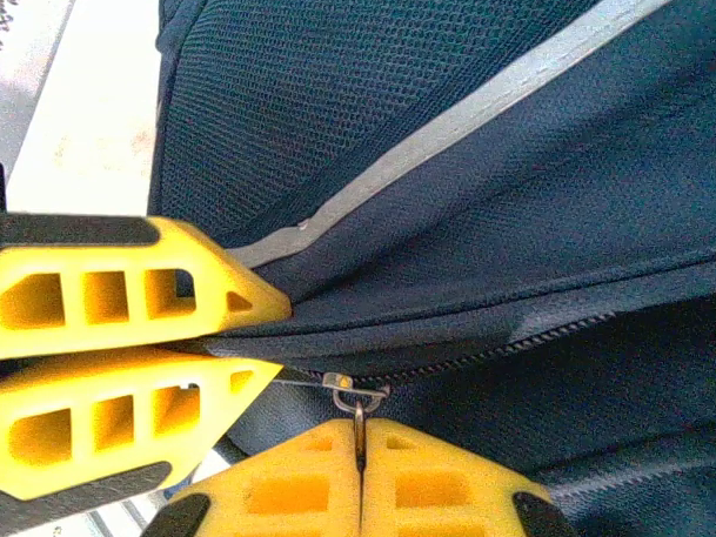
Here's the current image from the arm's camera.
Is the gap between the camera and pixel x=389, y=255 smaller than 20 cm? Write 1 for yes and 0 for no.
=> 1
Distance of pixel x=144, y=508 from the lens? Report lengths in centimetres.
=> ~30.1 cm
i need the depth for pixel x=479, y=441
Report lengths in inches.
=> ~3.8 in
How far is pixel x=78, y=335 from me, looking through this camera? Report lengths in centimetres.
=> ~8.5 cm
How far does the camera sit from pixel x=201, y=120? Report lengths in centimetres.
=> ~14.6 cm
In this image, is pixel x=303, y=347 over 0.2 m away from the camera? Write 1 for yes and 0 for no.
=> 0
